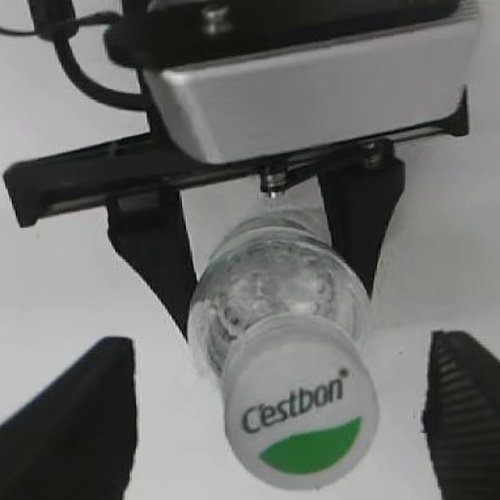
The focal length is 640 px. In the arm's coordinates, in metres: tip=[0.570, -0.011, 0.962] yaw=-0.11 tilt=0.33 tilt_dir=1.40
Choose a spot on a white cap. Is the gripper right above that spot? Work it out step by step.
White cap: at (299, 416)
Where the gripper would land: (286, 382)
Error right in the picture ≈ 0.003 m
Error up in the picture ≈ -0.006 m
Picture right, in the arm's axes = (cos(yaw), sin(yaw)) = (cos(-0.11), sin(-0.11)) = (0.994, -0.110)
Picture up, in the arm's axes = (-sin(yaw), cos(yaw)) = (0.110, 0.994)
Move = error right × picture right + error up × picture up = 0.003 × (0.994, -0.110) + (-0.006) × (0.110, 0.994) = (0.002, -0.006) m
New position = tip + move = (0.570, -0.011) + (0.002, -0.006) = (0.572, -0.017) m
Length of the move = √(0.002² + (-0.006)²) = 0.006 m
Lined up (within 0.02 m)? 0.006 < 0.02, so yes
